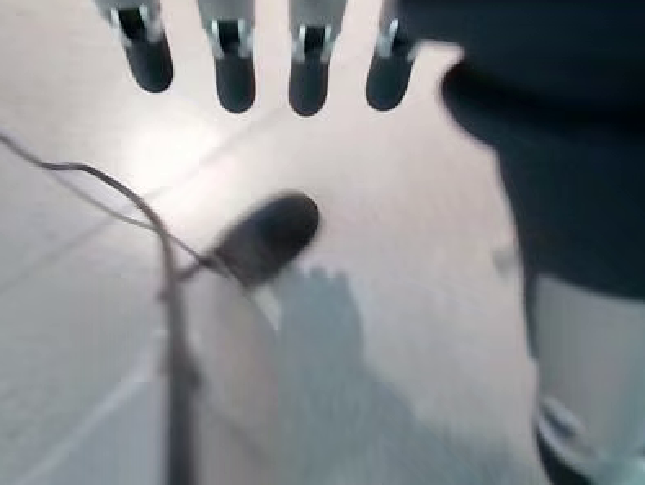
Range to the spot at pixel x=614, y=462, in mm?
about 209 millimetres
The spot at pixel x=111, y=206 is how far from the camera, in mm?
about 544 millimetres
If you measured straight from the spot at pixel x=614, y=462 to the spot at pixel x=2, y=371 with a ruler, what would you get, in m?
about 0.541 metres
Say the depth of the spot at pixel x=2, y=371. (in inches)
about 19.8 inches
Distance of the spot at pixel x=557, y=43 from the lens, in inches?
about 2.9 inches
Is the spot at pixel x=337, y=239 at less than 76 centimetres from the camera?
yes
